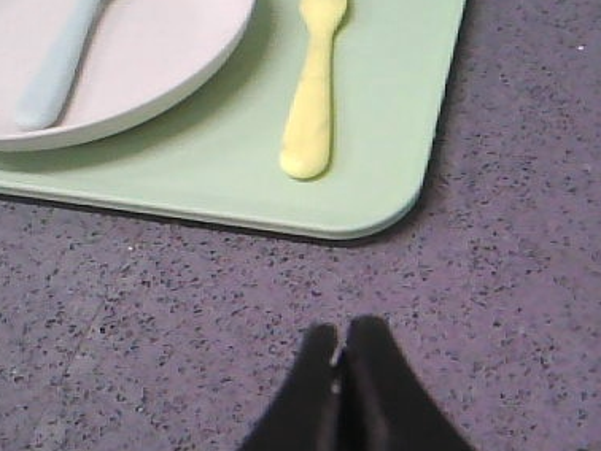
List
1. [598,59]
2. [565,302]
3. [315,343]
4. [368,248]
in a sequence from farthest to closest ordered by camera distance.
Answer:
[598,59]
[368,248]
[565,302]
[315,343]

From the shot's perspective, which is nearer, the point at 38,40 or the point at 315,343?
the point at 315,343

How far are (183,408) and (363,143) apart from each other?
0.142 m

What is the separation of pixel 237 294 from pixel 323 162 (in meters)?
0.072

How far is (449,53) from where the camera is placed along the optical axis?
0.374m

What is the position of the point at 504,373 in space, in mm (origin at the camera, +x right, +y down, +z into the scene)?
(72, 52, 279)

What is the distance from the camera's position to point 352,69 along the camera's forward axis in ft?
1.280

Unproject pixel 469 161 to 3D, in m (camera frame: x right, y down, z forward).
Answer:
(0.075, -0.029, 0.344)

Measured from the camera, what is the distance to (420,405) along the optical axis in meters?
0.089

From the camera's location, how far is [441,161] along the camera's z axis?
1.135 feet

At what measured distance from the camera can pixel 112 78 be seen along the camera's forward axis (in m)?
0.399

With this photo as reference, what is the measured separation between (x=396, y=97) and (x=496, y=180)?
0.069 metres

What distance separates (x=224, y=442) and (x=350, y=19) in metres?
0.237

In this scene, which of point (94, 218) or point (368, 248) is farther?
point (94, 218)

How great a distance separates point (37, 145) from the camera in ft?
1.151

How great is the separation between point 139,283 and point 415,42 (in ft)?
0.612

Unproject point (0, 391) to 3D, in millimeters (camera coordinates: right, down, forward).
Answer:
(-110, 61, 302)

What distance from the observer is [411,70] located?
1.257ft

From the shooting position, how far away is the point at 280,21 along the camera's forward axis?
16.63 inches

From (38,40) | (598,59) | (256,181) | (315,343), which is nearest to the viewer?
(315,343)

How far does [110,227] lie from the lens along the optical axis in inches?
13.59

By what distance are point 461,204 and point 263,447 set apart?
0.259 m

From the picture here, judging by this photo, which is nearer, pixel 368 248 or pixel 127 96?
pixel 368 248
